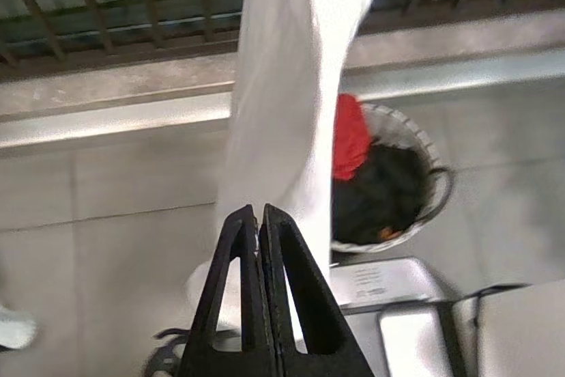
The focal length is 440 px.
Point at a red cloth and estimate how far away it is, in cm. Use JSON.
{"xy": [346, 136], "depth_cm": 98.8}
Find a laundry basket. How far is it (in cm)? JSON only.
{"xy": [422, 192], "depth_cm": 97.1}
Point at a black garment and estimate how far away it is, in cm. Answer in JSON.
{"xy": [381, 198], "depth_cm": 99.8}
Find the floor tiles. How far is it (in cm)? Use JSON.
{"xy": [108, 261], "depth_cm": 132.9}
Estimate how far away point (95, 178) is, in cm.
141.1
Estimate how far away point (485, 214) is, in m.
1.263
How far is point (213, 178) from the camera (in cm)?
136.7
